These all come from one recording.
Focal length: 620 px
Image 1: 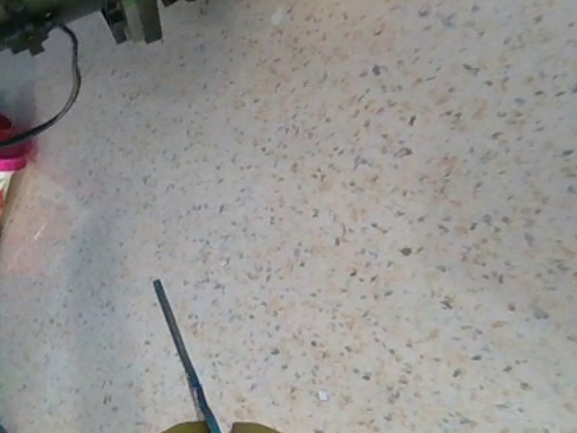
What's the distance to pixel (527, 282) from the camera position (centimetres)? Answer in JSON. {"value_cm": 19.3}
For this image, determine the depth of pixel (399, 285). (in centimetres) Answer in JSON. {"value_cm": 22.2}
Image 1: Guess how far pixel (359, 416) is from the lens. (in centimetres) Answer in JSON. {"value_cm": 22.2}
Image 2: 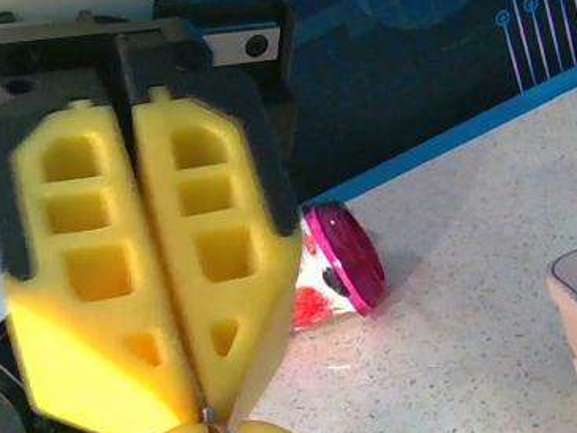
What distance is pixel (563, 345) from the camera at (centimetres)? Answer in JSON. {"value_cm": 40.7}
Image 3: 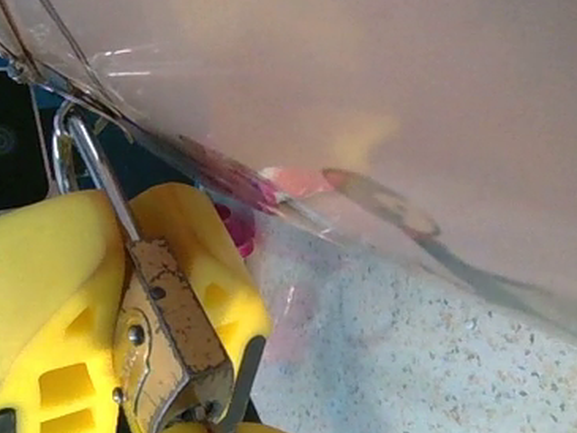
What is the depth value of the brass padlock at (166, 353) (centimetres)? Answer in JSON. {"value_cm": 8.8}
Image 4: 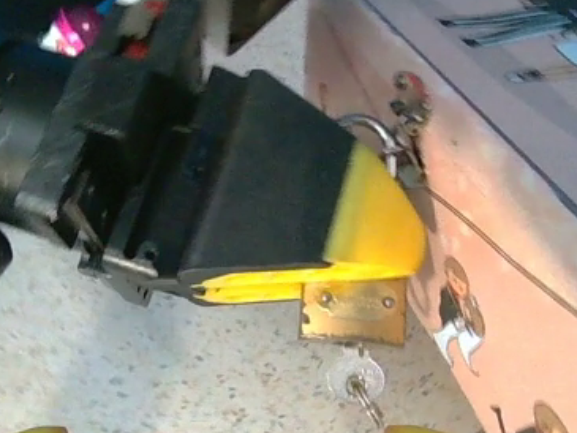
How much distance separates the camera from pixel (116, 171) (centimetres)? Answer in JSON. {"value_cm": 15.3}
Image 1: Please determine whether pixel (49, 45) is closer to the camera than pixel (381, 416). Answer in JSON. {"value": false}
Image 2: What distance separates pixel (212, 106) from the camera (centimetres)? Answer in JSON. {"value_cm": 12.2}
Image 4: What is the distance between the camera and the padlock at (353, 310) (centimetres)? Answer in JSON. {"value_cm": 17.7}
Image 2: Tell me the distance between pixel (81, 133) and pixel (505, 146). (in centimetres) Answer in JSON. {"value_cm": 62.6}
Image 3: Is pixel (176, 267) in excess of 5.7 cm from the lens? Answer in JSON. {"value": true}
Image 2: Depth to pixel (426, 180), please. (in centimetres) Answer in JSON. {"value_cm": 67.7}
